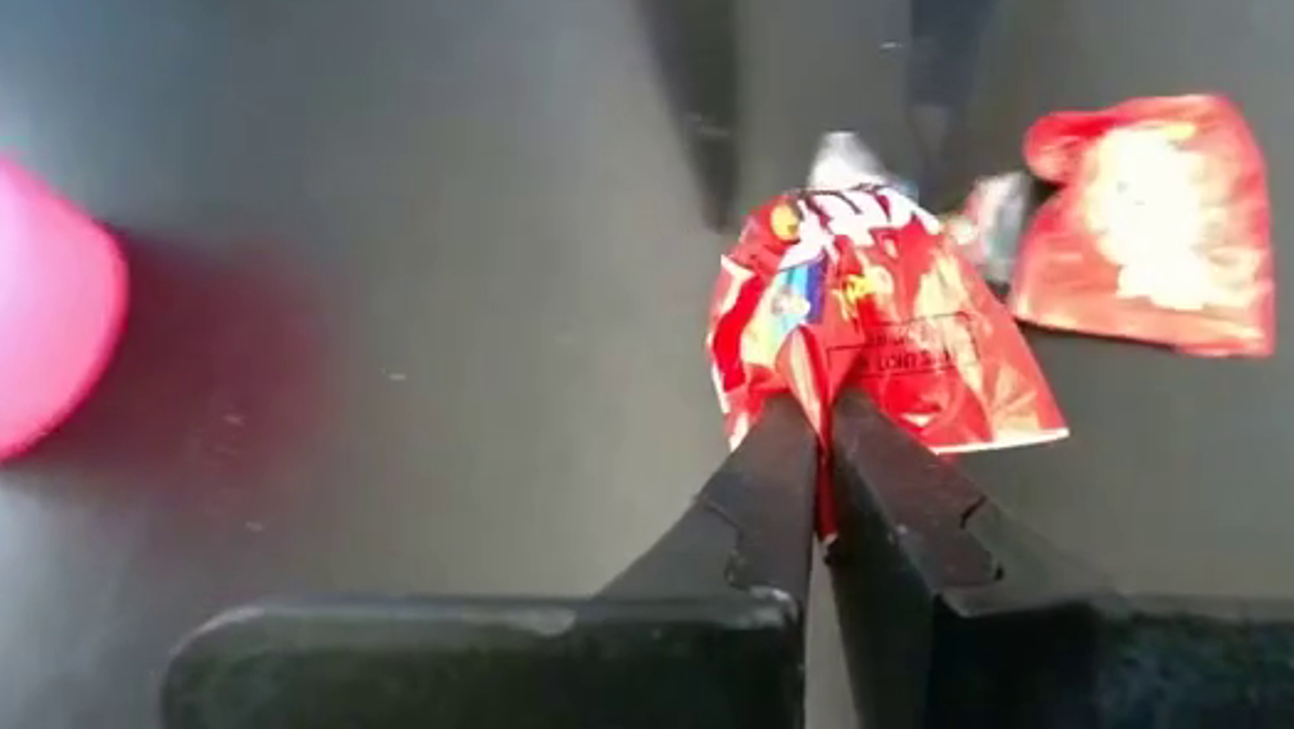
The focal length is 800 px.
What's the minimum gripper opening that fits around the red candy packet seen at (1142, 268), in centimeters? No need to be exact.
7 centimetres.

